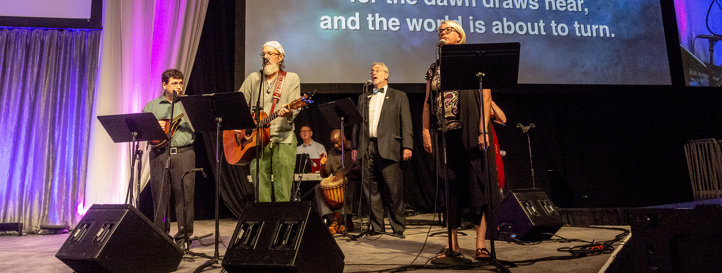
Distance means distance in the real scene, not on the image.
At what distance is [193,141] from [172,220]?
273 cm

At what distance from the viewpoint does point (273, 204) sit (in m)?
2.34

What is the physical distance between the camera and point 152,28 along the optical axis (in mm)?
5711

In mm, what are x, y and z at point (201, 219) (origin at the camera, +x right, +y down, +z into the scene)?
(-2442, 1276, 6395)

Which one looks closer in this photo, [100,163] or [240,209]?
[100,163]

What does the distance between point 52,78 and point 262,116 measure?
4.26m

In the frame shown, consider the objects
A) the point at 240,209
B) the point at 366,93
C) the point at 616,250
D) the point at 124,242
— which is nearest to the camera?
the point at 124,242

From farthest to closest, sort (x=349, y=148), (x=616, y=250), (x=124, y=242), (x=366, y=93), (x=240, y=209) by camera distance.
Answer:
(x=240, y=209)
(x=349, y=148)
(x=366, y=93)
(x=616, y=250)
(x=124, y=242)

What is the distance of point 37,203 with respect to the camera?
5453 millimetres

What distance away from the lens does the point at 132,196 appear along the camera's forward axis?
3377 mm

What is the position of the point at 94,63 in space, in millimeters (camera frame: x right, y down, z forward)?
(-3794, -1041, 5938)

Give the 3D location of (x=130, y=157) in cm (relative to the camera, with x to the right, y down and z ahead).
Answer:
(-250, 23, 454)

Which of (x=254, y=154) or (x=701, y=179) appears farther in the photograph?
(x=701, y=179)

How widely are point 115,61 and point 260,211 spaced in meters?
4.54

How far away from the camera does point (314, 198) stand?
6.34m

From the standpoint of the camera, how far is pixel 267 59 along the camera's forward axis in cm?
301

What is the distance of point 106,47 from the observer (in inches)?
223

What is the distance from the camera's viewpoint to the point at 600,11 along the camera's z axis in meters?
6.48

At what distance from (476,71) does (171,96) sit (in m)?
3.02

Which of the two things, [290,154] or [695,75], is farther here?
[695,75]

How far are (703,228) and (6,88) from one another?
7.39m

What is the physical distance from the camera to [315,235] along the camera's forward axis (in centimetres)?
220

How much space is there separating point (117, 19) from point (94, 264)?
4.48m
